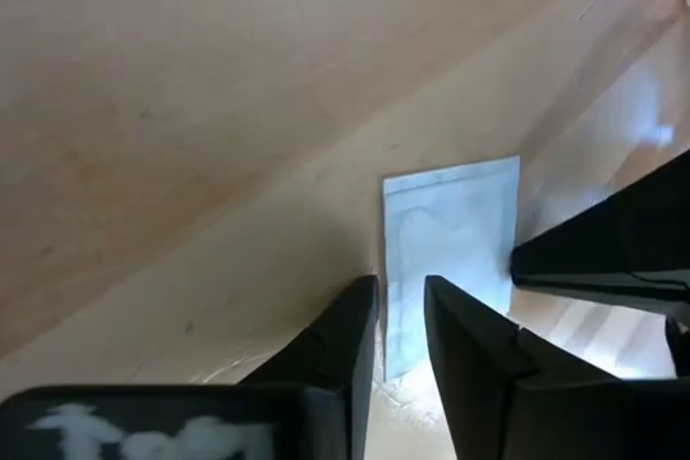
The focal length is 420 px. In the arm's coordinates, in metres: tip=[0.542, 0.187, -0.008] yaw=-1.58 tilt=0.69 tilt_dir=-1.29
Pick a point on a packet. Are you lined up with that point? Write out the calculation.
Packet: at (452, 243)
Spot straight below the gripper: (393, 294)
Offset right in the image ≈ 0.024 m
Offset up in the image ≈ 0.011 m
Image right, in the arm's axes = (cos(yaw), sin(yaw)) = (cos(-1.58), sin(-1.58)) = (-0.009, -1.000)
Image up, in the arm's axes = (-sin(yaw), cos(yaw)) = (1.000, -0.009)
Move = offset right × image right + offset up × image up = 0.024 × (-0.009, -1.000) + 0.011 × (1.000, -0.009) = (0.011, -0.024) m
Goal = tip + move = (0.542, 0.187) + (0.011, -0.024) = (0.553, 0.163) m
Length of the move = √(0.011² + (-0.024)²) = 0.026 m
Lined up (within 0.02 m)? 0.026 ≥ 0.02, so no
